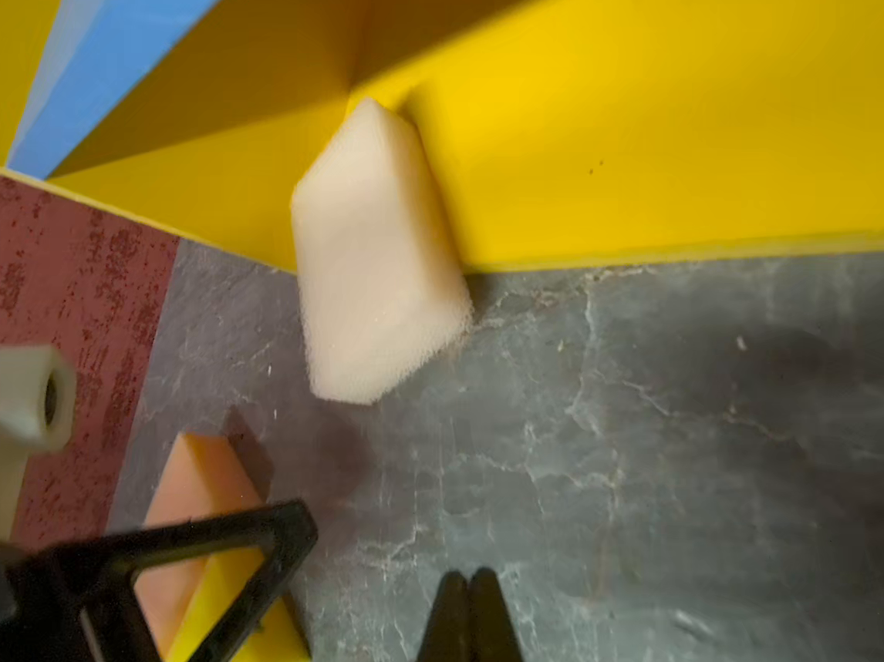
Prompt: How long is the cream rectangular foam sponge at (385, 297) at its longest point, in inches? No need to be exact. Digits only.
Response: 5

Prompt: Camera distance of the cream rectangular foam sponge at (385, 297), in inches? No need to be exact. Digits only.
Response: 8

